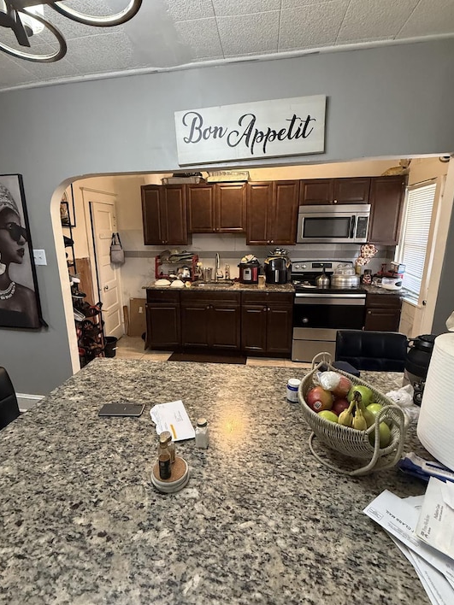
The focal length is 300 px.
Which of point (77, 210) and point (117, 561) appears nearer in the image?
point (117, 561)

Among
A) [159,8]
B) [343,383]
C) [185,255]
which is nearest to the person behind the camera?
[343,383]

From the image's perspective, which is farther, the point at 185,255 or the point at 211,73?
the point at 185,255

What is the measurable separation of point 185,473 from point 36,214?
2.32m

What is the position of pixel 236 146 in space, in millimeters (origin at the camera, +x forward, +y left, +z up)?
(2013, -55, 1038)

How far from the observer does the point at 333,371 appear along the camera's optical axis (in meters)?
1.21

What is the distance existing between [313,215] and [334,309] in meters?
1.14

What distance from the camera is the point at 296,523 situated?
0.78 m

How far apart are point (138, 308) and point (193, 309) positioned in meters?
1.26

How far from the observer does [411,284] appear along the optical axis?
356cm

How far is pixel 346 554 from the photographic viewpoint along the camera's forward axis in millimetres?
715

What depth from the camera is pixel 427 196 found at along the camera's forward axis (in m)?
3.26

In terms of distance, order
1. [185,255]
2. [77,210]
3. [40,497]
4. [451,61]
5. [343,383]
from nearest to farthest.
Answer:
[40,497] → [343,383] → [451,61] → [77,210] → [185,255]

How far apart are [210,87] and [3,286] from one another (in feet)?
7.35

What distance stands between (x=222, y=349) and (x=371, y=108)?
2827 millimetres

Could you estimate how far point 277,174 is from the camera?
13.2 ft

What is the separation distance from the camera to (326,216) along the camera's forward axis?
12.0 ft

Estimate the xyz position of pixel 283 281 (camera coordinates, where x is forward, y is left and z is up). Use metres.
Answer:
(3.91, -0.70, 0.27)

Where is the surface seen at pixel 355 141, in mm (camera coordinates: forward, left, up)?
(1941, -793, 1009)

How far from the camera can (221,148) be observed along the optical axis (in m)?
2.02

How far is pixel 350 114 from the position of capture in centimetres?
191

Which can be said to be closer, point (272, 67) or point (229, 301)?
point (272, 67)

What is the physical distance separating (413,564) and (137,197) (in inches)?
179
